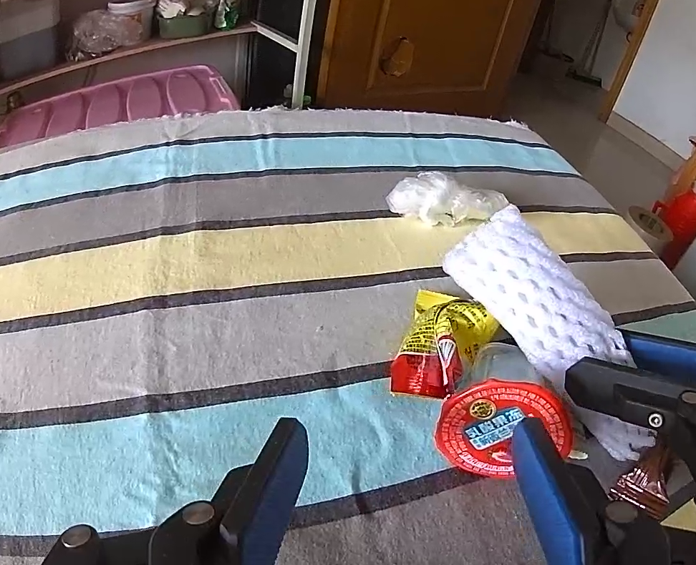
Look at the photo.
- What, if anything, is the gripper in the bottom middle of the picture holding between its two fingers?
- It isn't holding anything between its two fingers.
- I'd like to know the distance between the round red lid at pixel 493,430 and the point at pixel 97,312.
- about 17.5 centimetres
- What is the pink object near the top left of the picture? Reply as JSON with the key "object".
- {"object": "pink plastic storage bin or lid"}
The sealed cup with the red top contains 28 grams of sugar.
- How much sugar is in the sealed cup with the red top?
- 28 grams
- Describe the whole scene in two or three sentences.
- A surface covered with a striped cloth in grey, light blue and pale yellow fills most of the view, with several small items grouped on its right side. Dark gripper parts reach in from the bottom and right edges. Behind the surface are a pink plastic lid or bin, a shelf with containers and a brown wooden door or cabinet.
